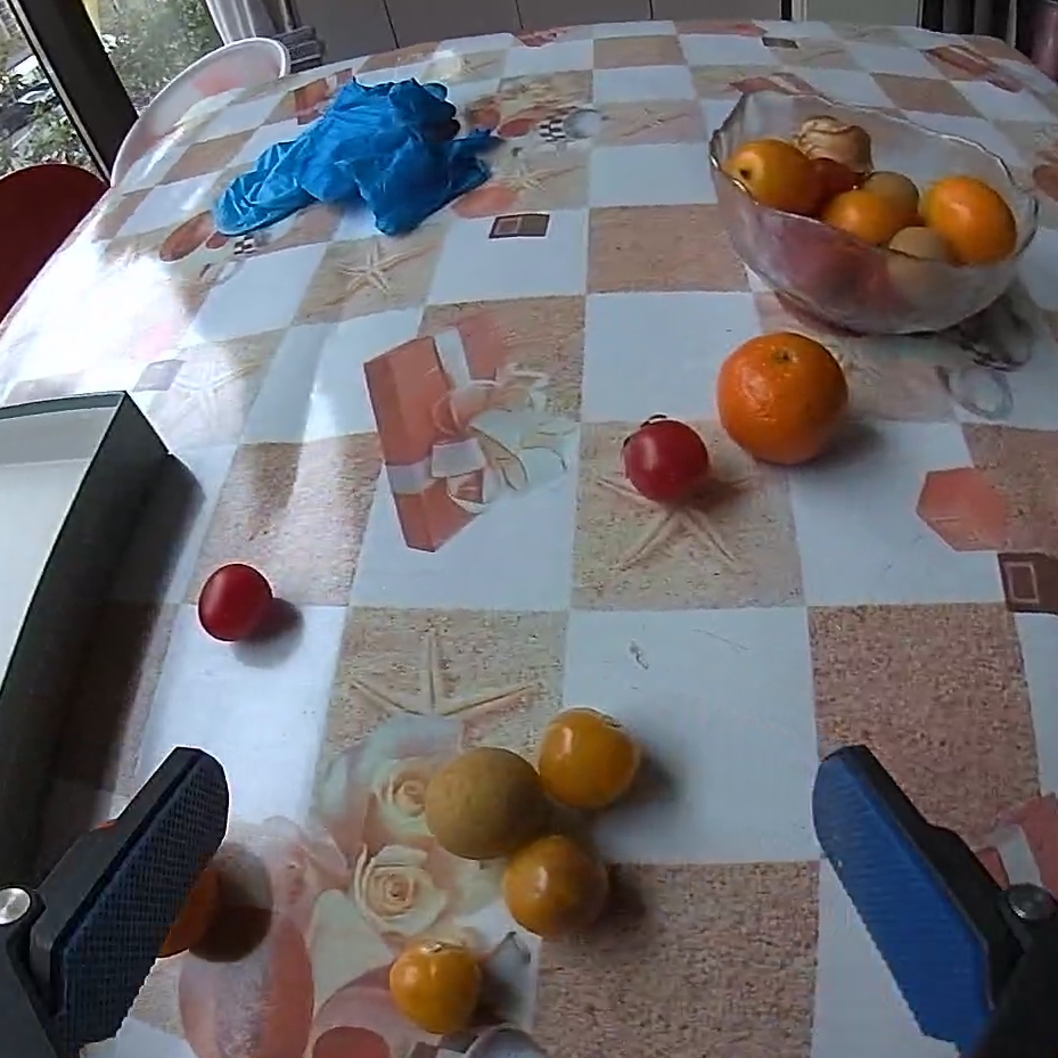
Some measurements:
Would it be false to say the red fruit at pixel (664, 453) is to the right of the tan round fruit at pixel (481, 803) from the camera's view? Answer in JSON.
Answer: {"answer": "no"}
Which side of the red fruit at pixel (664, 453) is the inner side, facing the tan round fruit at pixel (481, 803), in the image, right or left? Answer in JSON.
Answer: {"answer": "left"}
